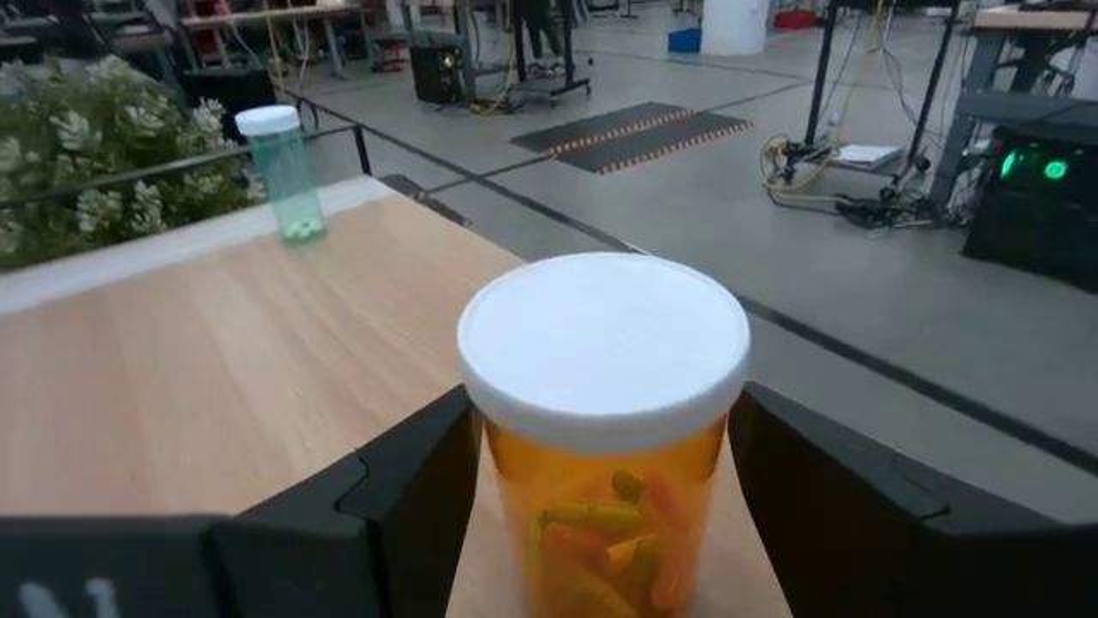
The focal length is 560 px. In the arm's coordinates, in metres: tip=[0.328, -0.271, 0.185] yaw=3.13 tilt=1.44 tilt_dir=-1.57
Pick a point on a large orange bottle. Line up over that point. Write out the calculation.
Large orange bottle: pixel (604, 436)
Spot straight below the gripper: (612, 412)
Error right in the image ≈ -0.004 m
Error up in the image ≈ -0.024 m
Image right, in the arm's axes = (cos(yaw), sin(yaw)) = (cos(3.13), sin(3.13)) = (-1.000, 0.012)
Image up, in the arm's axes = (-sin(yaw), cos(yaw)) = (-0.012, -1.000)
Move = error right * image right + error up * image up = -0.004 * (-1.000, 0.012) + (-0.024) * (-0.012, -1.000) = (0.004, 0.024) m
Target = tip + move = (0.328, -0.271) + (0.004, 0.024) = (0.332, -0.247) m
Length of the move = sqrt(0.004^2 + 0.024^2) = 0.024 m
Lined up before the move (within 0.02 m)? 0.024 >= 0.02, so no
